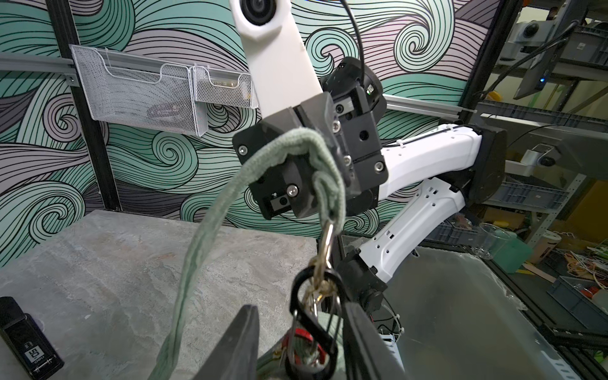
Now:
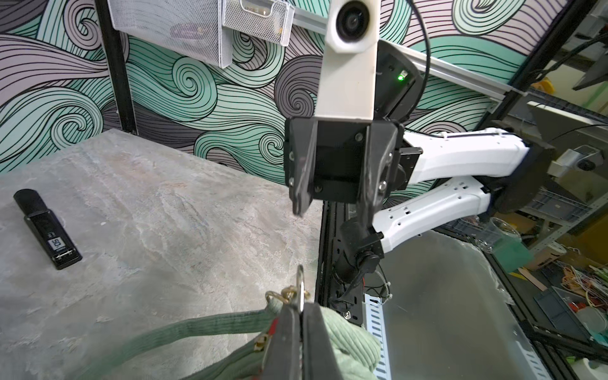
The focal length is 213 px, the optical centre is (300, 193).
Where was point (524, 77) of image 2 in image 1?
[470, 98]
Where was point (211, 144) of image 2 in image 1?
[197, 205]
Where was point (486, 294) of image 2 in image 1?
[497, 304]
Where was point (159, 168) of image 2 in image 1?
[145, 242]
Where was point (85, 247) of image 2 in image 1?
[68, 349]
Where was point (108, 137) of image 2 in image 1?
[90, 220]
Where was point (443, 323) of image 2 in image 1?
[463, 348]
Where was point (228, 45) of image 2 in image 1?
[203, 115]
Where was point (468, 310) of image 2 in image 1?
[483, 327]
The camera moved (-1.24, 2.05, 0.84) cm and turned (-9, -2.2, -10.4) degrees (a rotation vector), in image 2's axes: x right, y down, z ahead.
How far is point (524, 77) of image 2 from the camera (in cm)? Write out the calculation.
In image 1: (470, 98)
Lens distortion: small, but non-square pixels can throw off triangulation
Depth by eye ≈ 47.7 cm
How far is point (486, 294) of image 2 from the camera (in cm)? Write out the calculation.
In image 1: (497, 304)
Lens distortion: small, but non-square pixels can throw off triangulation
Depth by eye ≈ 57.6 cm
